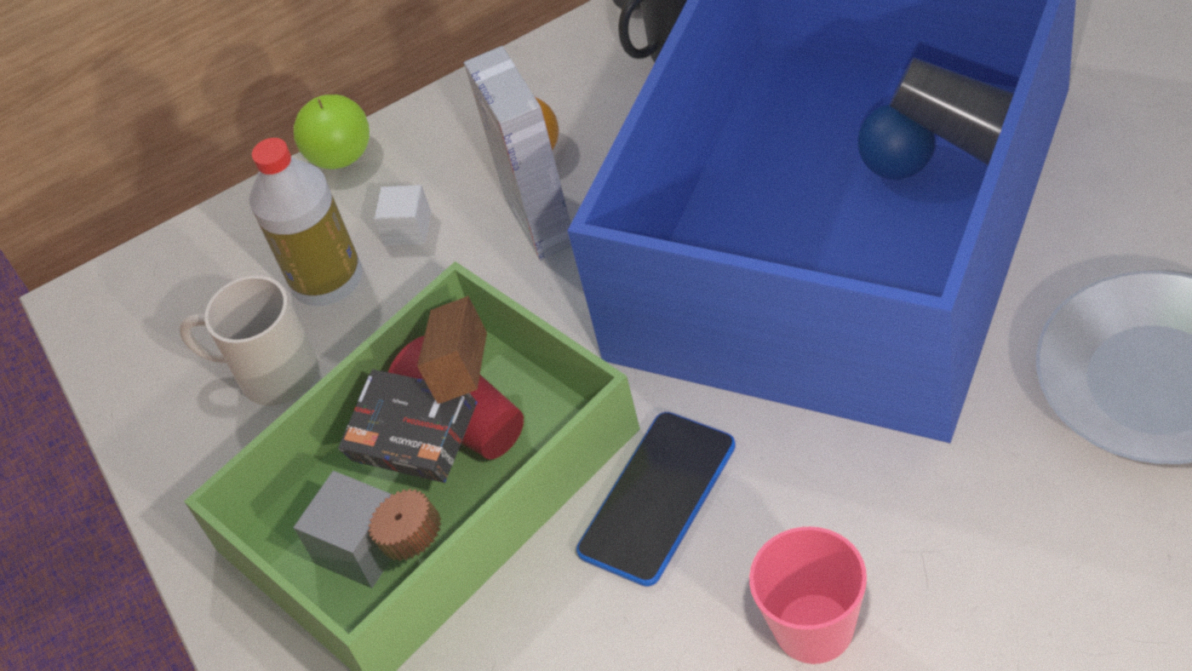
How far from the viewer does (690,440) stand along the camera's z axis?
1372mm

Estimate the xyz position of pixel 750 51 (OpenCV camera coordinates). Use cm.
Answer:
(14.6, -26.8, 161.0)

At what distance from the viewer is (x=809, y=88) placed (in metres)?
1.597

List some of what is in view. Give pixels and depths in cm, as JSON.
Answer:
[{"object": "mug", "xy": [264, 356], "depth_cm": 142.2}, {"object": "box", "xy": [520, 151], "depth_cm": 141.9}]

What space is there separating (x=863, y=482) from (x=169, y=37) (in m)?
0.893

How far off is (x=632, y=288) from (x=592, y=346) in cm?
12.9

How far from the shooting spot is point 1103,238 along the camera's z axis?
56.68 inches

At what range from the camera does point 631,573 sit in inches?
51.45

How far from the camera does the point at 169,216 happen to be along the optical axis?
1.926 meters

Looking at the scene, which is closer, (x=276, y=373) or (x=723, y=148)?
(x=276, y=373)

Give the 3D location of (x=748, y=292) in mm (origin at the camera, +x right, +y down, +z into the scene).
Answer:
(115, -32, 1285)

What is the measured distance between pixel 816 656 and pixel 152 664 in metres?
1.278

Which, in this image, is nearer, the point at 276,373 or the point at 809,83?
the point at 276,373

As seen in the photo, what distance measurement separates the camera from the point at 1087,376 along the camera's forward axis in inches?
53.28

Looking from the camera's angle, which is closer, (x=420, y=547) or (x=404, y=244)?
(x=420, y=547)

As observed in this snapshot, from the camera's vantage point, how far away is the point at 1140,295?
1.379m

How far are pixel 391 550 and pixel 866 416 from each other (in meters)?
0.389

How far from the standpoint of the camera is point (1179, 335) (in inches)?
53.65
